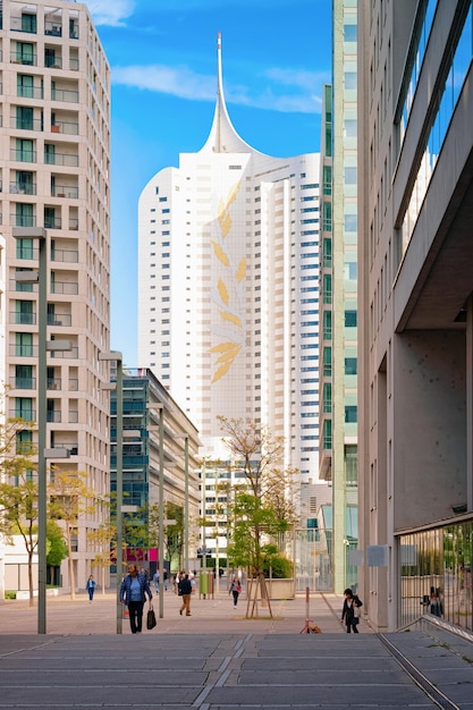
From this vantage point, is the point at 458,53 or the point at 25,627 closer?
the point at 458,53

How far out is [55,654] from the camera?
20.2 m

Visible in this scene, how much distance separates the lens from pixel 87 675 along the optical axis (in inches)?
659

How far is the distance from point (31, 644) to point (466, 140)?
453 inches

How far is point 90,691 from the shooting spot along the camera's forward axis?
14797 mm

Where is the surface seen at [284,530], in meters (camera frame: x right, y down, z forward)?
(2.11, 7.75, 57.88)

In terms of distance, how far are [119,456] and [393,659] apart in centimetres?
2283

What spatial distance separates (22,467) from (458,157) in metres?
38.2

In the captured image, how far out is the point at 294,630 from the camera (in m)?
42.1

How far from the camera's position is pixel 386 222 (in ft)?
155

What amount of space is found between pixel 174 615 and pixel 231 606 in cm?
1507

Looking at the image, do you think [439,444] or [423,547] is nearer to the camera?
[423,547]

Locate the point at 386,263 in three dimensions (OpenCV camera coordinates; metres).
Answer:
(5.45, -3.33, 47.66)

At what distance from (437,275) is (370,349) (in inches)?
939

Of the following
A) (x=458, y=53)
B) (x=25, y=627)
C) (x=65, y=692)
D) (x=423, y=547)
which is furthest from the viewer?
(x=25, y=627)

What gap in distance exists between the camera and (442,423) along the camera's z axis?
42.7m

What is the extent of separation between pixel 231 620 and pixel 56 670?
106ft

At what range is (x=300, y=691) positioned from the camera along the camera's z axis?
14641mm

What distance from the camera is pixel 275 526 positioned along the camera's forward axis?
56.5 meters

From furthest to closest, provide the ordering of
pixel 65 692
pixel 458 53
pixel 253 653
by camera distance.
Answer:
1. pixel 458 53
2. pixel 253 653
3. pixel 65 692

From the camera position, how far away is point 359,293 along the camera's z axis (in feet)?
207

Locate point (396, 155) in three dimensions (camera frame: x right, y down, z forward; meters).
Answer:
(5.41, -6.74, 44.28)

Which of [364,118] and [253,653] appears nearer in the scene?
[253,653]
